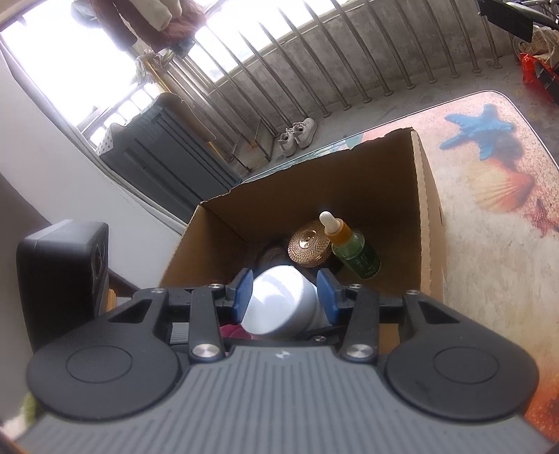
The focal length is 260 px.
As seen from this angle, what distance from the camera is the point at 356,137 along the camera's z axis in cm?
45.2

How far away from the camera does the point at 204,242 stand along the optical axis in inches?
14.89

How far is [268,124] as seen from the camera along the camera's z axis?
6.301ft

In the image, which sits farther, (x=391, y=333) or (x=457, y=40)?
(x=457, y=40)

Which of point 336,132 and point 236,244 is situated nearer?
point 236,244

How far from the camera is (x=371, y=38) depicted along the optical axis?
3.851 feet

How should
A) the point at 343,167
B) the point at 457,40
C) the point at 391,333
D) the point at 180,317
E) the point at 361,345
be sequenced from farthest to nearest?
the point at 457,40 > the point at 343,167 > the point at 391,333 > the point at 180,317 > the point at 361,345

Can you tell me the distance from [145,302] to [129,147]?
1192mm

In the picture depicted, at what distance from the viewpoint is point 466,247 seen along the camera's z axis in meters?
0.213

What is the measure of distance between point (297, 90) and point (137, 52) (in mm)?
1410

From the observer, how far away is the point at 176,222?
113.0 centimetres

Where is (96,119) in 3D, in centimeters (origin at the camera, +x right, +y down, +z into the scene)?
(-129.2, -65.3, 137.5)

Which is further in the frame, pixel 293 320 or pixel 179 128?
pixel 179 128

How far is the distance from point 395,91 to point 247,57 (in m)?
0.981

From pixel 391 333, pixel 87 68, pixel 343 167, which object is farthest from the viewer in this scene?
pixel 87 68

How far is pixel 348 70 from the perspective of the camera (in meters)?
1.400

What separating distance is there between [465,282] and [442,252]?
0.159ft

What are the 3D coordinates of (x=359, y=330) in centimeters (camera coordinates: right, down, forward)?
(2.1, 3.3, 6.6)

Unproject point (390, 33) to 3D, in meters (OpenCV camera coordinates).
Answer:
(0.597, -1.010, 1.106)

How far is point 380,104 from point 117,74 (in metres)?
1.991

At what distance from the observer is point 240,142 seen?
1962 millimetres

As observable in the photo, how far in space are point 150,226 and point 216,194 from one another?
17.41 inches

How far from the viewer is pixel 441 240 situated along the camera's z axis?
18.8cm
